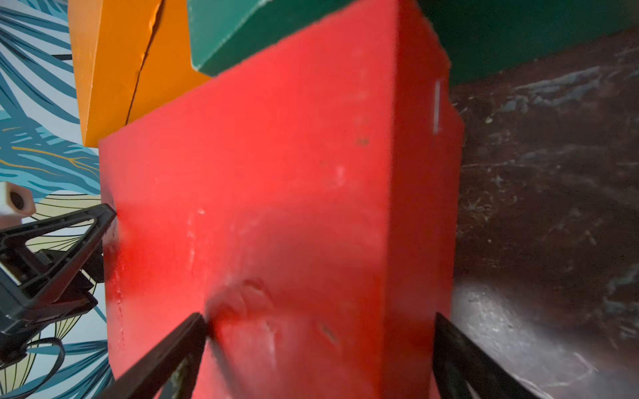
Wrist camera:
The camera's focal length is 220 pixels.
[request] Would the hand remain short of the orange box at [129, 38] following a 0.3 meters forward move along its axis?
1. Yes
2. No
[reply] 2
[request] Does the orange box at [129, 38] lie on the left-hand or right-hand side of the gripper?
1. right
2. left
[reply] 2
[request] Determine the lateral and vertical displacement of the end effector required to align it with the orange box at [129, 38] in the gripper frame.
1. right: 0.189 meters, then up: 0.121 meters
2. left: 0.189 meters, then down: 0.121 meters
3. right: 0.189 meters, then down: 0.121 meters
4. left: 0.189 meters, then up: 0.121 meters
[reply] 4
